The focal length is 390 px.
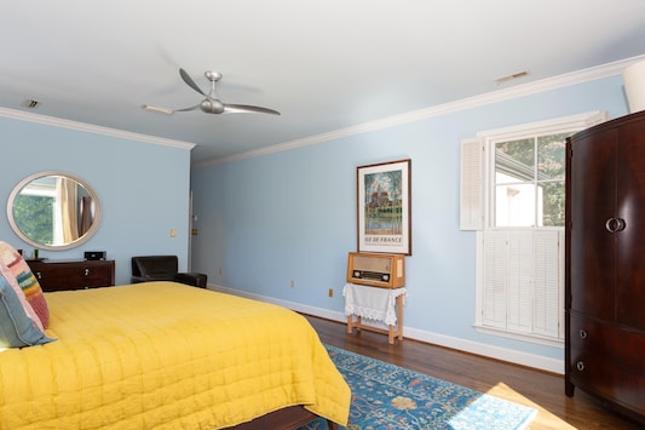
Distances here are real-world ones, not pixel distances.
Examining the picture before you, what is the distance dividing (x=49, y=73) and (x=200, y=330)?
2934 mm

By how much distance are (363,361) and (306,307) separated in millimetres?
2103

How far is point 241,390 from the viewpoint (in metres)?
1.84

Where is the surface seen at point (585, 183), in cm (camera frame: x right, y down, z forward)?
(182, -22, 270)

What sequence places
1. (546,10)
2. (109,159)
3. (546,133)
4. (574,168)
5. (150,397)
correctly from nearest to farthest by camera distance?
(150,397), (546,10), (574,168), (546,133), (109,159)

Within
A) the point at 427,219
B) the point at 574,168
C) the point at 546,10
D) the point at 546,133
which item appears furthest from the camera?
the point at 427,219

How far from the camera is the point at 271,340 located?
6.62ft

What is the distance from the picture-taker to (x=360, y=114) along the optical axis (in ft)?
14.7

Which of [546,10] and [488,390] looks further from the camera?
[488,390]

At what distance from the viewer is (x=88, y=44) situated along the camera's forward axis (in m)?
2.84

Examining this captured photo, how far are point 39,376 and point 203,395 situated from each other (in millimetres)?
644

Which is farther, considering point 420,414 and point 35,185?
point 35,185

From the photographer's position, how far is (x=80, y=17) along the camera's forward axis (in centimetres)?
250

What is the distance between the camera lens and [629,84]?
105 inches

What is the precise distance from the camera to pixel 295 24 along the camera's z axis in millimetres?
2571

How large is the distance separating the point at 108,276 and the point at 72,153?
63.7 inches

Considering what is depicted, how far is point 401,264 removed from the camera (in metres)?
4.29

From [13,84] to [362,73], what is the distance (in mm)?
3224

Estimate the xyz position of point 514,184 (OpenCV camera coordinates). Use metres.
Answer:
(1.81, -0.28, 3.66)

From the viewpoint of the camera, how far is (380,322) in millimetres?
4591

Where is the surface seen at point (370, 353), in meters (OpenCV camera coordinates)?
(0.48, 1.37, 3.78)

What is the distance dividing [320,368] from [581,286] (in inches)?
76.3

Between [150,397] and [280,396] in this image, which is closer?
[150,397]
